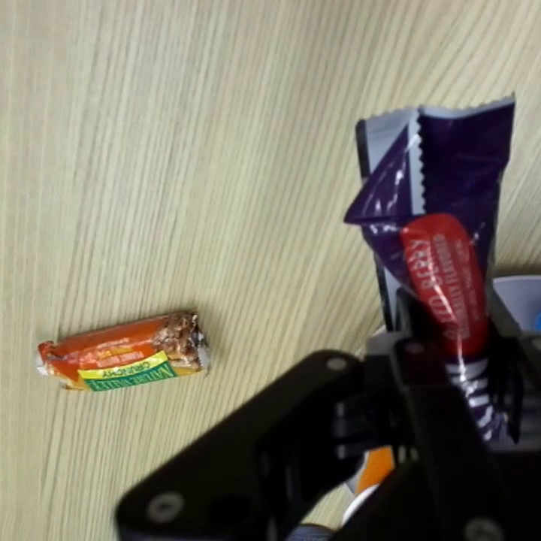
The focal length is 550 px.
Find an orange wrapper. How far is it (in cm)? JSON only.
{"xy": [121, 352], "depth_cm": 37.6}
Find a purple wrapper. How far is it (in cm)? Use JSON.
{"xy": [436, 226], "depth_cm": 13.1}
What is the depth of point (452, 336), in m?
0.138
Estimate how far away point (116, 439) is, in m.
0.444
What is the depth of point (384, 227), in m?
0.136
